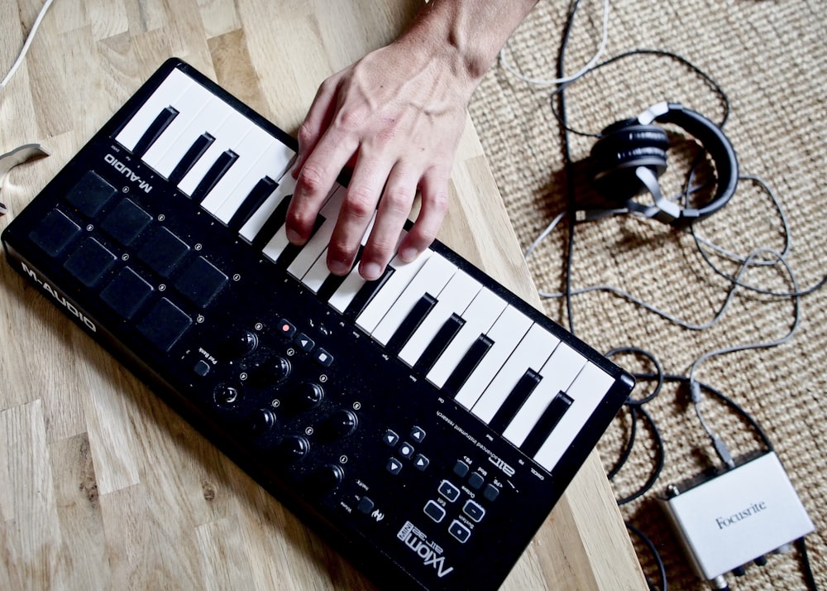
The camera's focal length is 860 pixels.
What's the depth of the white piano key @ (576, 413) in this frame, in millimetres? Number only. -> 620
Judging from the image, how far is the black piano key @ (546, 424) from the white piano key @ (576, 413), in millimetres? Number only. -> 23
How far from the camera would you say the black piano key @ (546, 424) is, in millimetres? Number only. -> 618
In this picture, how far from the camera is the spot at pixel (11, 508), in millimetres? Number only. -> 631
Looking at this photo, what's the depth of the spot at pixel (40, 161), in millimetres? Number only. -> 691
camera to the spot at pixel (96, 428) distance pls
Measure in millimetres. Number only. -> 646
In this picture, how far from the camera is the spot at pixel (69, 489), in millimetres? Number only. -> 636
